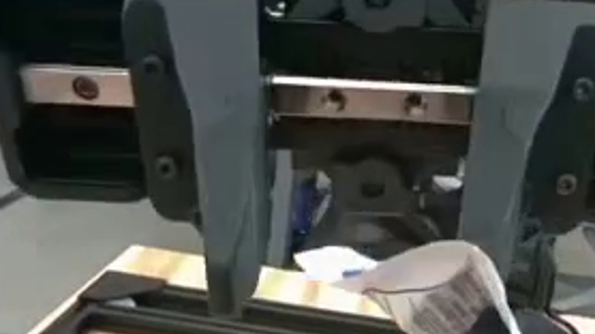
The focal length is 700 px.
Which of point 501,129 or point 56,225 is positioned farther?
point 56,225

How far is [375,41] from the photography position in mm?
171

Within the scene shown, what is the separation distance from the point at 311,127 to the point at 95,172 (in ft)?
0.187

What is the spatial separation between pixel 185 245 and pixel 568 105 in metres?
2.874

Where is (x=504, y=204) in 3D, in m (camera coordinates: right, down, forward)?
(0.047, 0.008, 0.154)

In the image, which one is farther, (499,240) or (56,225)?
(56,225)

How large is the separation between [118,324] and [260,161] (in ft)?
1.763

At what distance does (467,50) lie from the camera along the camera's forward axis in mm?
165

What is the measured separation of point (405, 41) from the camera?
169 millimetres

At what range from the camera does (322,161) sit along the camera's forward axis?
0.180 m

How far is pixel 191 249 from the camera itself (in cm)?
294.6

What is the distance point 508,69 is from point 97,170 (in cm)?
10.7

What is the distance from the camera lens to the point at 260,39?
173 mm

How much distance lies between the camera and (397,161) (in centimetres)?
17.1

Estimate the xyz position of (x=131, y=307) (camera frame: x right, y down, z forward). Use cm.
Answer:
(-14.9, 13.1, 67.8)

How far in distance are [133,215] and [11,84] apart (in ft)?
10.164

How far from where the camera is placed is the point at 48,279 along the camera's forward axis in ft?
8.416

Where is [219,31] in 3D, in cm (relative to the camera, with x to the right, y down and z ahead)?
(-1.6, -3.0, 16.8)

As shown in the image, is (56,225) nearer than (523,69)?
No

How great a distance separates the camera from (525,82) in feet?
0.499

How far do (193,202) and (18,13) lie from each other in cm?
5.9
